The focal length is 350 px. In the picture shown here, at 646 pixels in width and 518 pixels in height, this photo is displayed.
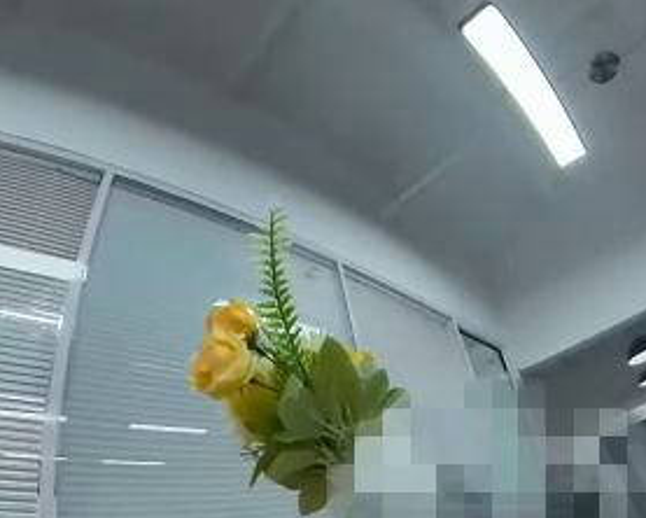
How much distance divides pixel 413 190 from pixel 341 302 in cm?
111.0

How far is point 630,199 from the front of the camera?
2679mm

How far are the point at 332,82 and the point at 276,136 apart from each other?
0.540 m

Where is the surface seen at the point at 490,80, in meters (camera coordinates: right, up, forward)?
(1.177, 1.348, 2.469)

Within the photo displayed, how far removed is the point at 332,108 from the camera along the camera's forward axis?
2.521 metres

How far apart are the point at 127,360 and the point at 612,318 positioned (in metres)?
3.284

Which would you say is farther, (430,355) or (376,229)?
(376,229)

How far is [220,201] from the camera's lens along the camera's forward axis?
1.513 meters

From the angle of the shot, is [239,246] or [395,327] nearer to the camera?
[239,246]

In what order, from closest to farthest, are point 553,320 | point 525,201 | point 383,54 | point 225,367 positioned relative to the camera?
1. point 225,367
2. point 383,54
3. point 553,320
4. point 525,201

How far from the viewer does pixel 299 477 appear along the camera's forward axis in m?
0.170

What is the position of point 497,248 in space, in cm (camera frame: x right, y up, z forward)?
(179.9, 17.8, 354.3)

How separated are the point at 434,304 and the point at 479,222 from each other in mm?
1535

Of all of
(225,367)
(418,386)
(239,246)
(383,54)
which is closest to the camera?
(225,367)

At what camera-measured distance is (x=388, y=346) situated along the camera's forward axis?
1655mm

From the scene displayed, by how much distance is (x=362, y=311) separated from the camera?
1.694 metres

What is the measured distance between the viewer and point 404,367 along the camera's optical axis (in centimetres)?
163.6

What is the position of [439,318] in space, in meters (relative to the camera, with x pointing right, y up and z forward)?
(0.777, -0.370, 2.267)

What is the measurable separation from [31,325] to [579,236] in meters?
3.758

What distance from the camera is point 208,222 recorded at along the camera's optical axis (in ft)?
4.575

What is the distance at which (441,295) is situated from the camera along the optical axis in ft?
8.192

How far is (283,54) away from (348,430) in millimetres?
2469

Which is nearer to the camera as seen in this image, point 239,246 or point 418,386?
point 239,246
